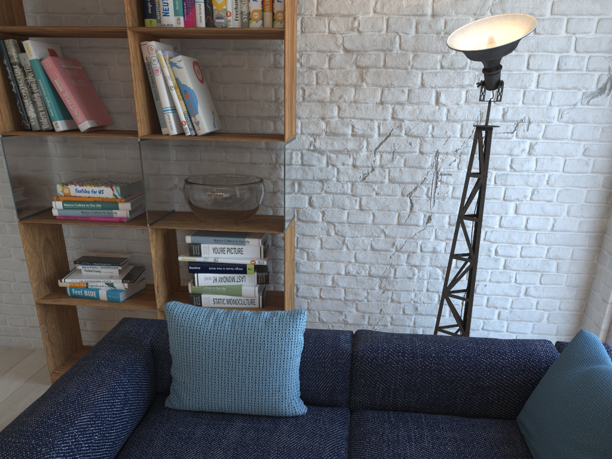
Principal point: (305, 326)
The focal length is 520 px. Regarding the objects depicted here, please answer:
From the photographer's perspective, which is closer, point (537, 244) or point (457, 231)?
point (457, 231)

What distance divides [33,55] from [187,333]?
4.94ft

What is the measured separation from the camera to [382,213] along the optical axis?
9.03ft

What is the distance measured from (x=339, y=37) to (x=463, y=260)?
1.19 metres

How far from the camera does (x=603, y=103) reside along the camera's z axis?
244cm

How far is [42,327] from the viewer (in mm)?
2784

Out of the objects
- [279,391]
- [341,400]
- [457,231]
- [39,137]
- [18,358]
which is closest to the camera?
[279,391]

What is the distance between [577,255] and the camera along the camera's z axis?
2732 mm

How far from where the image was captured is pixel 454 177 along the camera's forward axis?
264cm

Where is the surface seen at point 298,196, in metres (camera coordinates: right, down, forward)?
(-0.04, -0.69, 2.76)

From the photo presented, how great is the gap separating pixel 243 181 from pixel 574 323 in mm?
1964

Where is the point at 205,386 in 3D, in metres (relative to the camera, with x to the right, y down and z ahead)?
(-0.37, 0.22, 1.90)

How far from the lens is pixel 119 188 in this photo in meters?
2.49

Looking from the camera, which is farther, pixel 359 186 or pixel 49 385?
pixel 49 385

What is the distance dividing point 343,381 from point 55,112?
180 centimetres

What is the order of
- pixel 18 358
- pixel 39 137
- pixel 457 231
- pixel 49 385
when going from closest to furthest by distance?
1. pixel 457 231
2. pixel 39 137
3. pixel 49 385
4. pixel 18 358

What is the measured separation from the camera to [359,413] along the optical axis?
2.01m

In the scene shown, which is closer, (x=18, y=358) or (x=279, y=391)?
(x=279, y=391)

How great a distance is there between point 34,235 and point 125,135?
77cm

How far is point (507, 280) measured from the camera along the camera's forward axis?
111 inches

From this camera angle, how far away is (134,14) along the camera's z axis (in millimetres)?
2189

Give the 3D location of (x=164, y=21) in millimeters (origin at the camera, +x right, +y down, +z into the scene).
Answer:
(-591, -1275, 2180)

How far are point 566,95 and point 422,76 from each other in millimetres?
679
